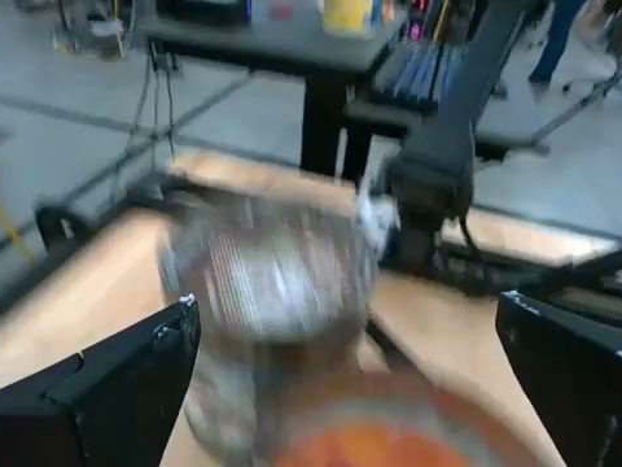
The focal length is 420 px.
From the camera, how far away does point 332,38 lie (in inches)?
31.94

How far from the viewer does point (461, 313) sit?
456 millimetres

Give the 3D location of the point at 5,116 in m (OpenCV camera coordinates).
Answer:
(-1.962, -0.753, 2.651)

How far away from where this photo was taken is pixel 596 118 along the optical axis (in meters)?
3.562

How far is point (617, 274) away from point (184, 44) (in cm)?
76.9

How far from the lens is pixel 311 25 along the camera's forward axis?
871mm

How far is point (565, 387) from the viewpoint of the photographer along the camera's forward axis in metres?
0.083

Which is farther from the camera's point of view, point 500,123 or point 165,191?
point 500,123

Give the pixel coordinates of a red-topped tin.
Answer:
[408,435]

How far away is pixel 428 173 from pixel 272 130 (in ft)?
8.215

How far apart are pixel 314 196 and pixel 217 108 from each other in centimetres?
266.1

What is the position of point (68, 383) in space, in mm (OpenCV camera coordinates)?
(-37, 23, 63)

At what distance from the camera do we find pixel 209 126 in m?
2.791

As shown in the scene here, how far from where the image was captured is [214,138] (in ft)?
8.716

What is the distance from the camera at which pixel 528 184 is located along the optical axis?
251.1 centimetres

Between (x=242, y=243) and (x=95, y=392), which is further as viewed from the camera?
(x=242, y=243)

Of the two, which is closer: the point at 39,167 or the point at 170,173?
the point at 170,173

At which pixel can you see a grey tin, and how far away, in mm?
(264, 280), 138 mm
